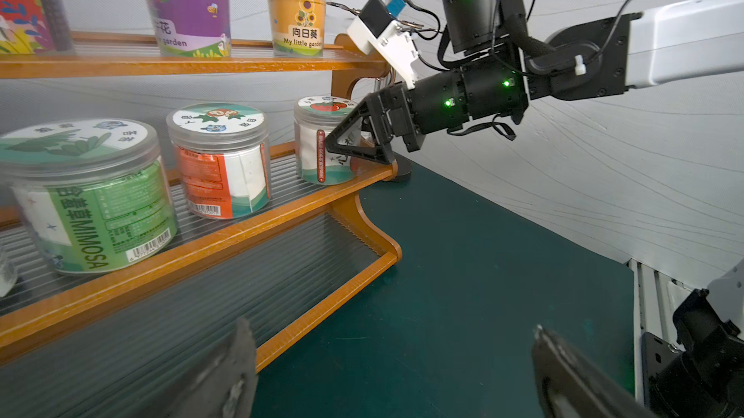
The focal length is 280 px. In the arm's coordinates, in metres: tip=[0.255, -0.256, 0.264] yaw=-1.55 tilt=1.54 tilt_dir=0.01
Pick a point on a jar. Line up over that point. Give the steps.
Jar: at (322, 138)
Spot straight below the gripper: below the picture
Offset right in the picture ≈ -0.080 m
Offset up in the picture ≈ 0.256 m
Picture right, in the arm's axes = (cos(yaw), sin(yaw)) = (cos(-1.55), sin(-1.55)) = (0.021, -1.000)
Picture up, in the arm's axes = (-sin(yaw), cos(yaw)) = (1.000, 0.021)
Move = offset right × picture right + offset up × picture up = -0.080 × (0.021, -1.000) + 0.256 × (1.000, 0.021) = (0.254, 0.085) m
New position = tip + move = (0.255, -0.256) + (0.254, 0.085) = (0.509, -0.171) m
Distance to move = √(0.254² + 0.085²) = 0.268 m
Lined up before the move (within 0.02 m)? 0.268 ≥ 0.02, so no
